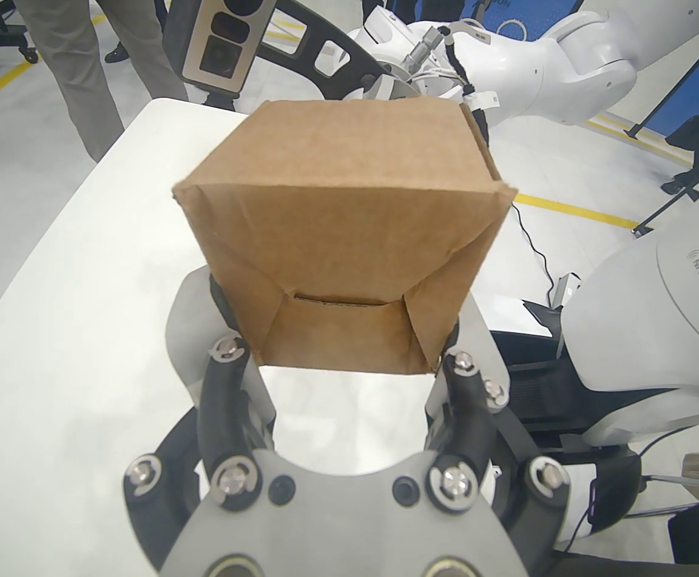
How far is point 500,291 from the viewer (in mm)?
1344

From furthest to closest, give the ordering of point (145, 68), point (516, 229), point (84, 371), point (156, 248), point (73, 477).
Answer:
point (516, 229), point (145, 68), point (156, 248), point (84, 371), point (73, 477)

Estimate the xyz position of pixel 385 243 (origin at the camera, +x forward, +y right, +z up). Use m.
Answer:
(0.077, 0.010, 0.012)

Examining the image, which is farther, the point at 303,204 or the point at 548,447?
the point at 548,447

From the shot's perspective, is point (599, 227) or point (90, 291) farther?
point (599, 227)

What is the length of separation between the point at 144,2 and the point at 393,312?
1.246m

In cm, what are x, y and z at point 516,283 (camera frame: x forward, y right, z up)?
(139.3, 80.7, 2.2)

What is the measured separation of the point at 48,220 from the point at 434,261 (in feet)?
4.965

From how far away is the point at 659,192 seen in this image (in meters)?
2.350

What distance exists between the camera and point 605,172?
90.43 inches

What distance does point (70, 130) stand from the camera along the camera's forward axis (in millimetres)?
1282

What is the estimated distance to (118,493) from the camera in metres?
0.245

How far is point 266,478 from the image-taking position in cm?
6.1

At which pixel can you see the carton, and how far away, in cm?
(340, 201), 6.9 cm

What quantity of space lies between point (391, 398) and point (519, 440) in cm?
29.6

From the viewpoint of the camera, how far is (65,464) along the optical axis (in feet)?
0.801

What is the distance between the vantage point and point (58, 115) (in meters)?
1.324

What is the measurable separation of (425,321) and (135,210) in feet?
1.560
